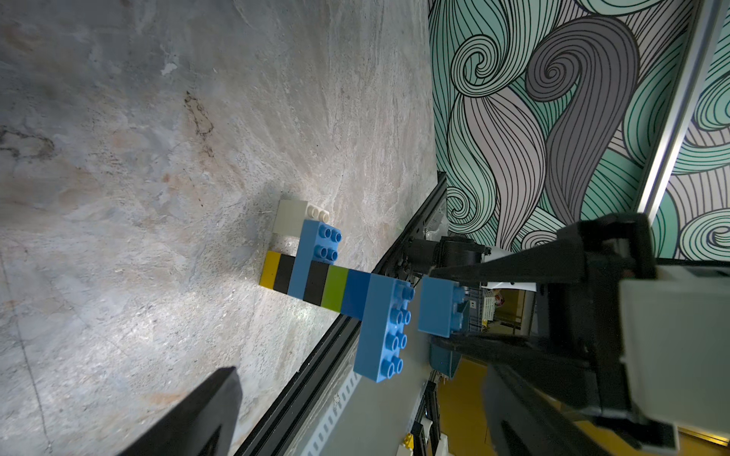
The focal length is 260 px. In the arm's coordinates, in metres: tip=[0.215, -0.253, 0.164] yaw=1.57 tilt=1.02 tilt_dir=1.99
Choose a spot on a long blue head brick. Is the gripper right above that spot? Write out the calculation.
Long blue head brick: pixel (381, 327)
Going straight down, the gripper lands at: (176, 292)
Error right in the picture ≈ 0.067 m
Error up in the picture ≈ -0.016 m
Picture right, in the arm's axes = (cos(yaw), sin(yaw)) = (cos(1.57), sin(1.57)) = (0.001, 1.000)
Picture up, in the arm's axes = (-sin(yaw), cos(yaw)) = (-1.000, 0.001)
Move = error right · picture right + error up · picture up = 0.067 · (0.001, 1.000) + (-0.016) · (-1.000, 0.001) = (0.016, 0.067) m
Goal = tip + move = (0.215, -0.253) + (0.016, 0.067) = (0.231, -0.186) m
Length of the move = √(0.016² + 0.067²) = 0.069 m
Lined up (within 0.02 m)? 0.069 ≥ 0.02, so no
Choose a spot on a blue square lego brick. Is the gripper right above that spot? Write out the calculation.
Blue square lego brick: pixel (437, 307)
Going straight down, the gripper lands at: (176, 292)
Error right in the picture ≈ 0.079 m
Error up in the picture ≈ 0.000 m
Picture right, in the arm's axes = (cos(yaw), sin(yaw)) = (cos(1.57), sin(1.57)) = (0.001, 1.000)
Picture up, in the arm's axes = (-sin(yaw), cos(yaw)) = (-1.000, 0.001)
Move = error right · picture right + error up · picture up = 0.079 · (0.001, 1.000) + 0.000 · (-1.000, 0.001) = (0.000, 0.079) m
Goal = tip + move = (0.215, -0.253) + (0.000, 0.079) = (0.215, -0.174) m
Length of the move = √(0.000² + 0.079²) = 0.079 m
Lined up (within 0.02 m)? 0.079 ≥ 0.02, so no
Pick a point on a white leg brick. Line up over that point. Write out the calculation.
White leg brick: pixel (294, 222)
Going straight down, the gripper lands at: (176, 292)
Error right in the picture ≈ 0.089 m
Error up in the picture ≈ 0.043 m
Picture right, in the arm's axes = (cos(yaw), sin(yaw)) = (cos(1.57), sin(1.57)) = (0.001, 1.000)
Picture up, in the arm's axes = (-sin(yaw), cos(yaw)) = (-1.000, 0.001)
Move = error right · picture right + error up · picture up = 0.089 · (0.001, 1.000) + 0.043 · (-1.000, 0.001) = (-0.043, 0.089) m
Goal = tip + move = (0.215, -0.253) + (-0.043, 0.089) = (0.172, -0.164) m
Length of the move = √((-0.043)² + 0.089²) = 0.099 m
Lined up already (within 0.02 m)? 0.099 ≥ 0.02, so no
